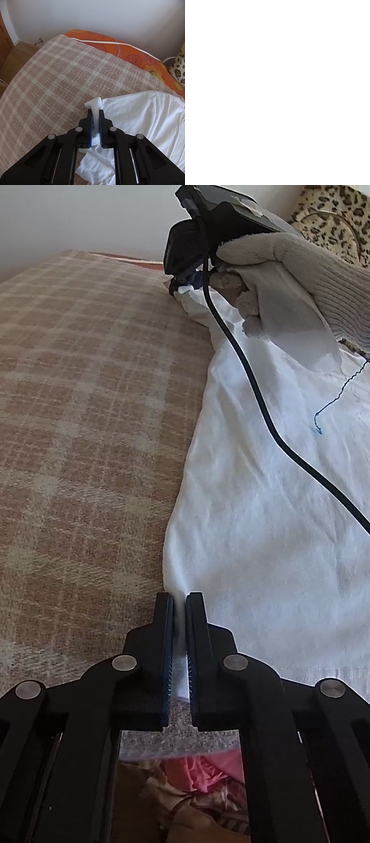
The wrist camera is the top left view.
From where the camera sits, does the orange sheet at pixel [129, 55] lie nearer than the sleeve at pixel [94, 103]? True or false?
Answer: false
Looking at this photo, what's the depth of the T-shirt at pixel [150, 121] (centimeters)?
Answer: Close to 11.6 cm.
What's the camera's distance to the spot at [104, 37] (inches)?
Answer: I'd say 8.8 in.
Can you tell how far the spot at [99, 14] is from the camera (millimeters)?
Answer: It's 221 mm away.
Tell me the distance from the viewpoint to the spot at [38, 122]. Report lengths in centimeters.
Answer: Looks like 11.5 cm.
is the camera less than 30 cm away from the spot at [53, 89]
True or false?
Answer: true
